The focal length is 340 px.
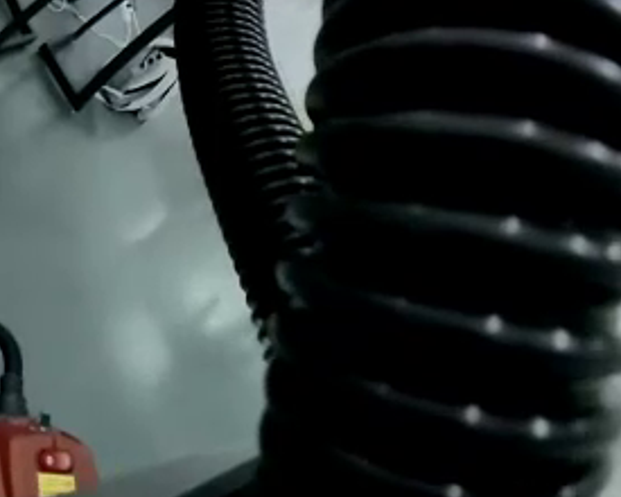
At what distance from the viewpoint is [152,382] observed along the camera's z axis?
1.207m

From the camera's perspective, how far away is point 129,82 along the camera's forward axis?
1553 mm

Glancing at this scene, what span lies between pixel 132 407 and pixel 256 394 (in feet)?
2.906

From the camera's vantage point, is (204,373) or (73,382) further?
(204,373)

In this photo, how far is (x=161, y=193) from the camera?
1.832 m

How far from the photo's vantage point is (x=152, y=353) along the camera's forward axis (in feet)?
4.207

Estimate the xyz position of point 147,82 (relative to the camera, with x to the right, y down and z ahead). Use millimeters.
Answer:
(-817, -811, 1574)

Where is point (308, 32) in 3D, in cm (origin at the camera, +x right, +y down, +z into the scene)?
(-8.4, -210.6, 307.6)

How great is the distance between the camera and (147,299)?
1405 mm

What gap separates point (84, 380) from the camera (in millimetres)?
947

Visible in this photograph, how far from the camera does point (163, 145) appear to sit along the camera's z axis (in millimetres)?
2044

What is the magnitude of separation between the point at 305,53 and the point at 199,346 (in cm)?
280.4

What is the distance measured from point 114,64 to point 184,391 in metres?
1.350

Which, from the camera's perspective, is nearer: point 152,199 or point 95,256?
point 95,256

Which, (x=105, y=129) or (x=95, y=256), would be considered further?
(x=105, y=129)

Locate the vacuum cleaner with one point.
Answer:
(16, 466)

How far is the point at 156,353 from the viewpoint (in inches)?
51.52

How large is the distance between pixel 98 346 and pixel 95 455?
34.9 cm
